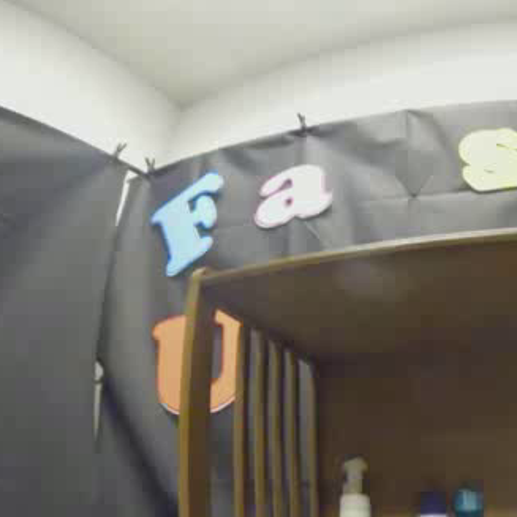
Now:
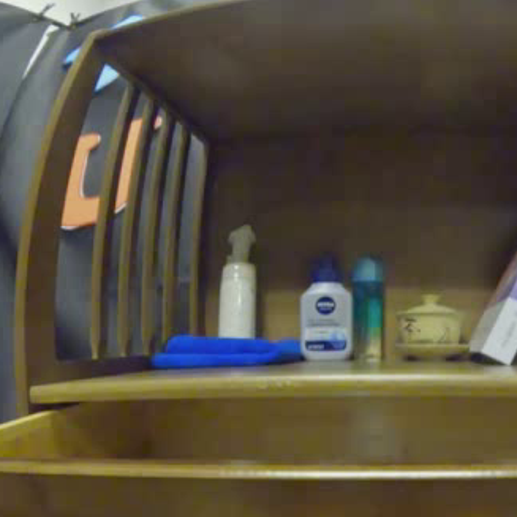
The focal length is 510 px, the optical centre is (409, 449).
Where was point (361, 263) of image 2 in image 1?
[462, 494]
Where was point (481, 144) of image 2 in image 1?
out of view
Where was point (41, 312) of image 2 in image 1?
out of view
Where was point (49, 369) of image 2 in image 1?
out of view
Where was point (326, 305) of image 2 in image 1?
out of view
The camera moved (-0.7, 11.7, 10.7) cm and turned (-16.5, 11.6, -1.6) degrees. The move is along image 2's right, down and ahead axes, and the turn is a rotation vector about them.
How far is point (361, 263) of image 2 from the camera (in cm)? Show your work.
In image 1: (462, 494)
Lens distortion: too large to triangulate
Depth by eye ≈ 57.4 cm
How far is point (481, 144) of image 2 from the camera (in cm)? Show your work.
In image 1: out of view, so can't triangulate
Depth by eye ≈ 55.7 cm
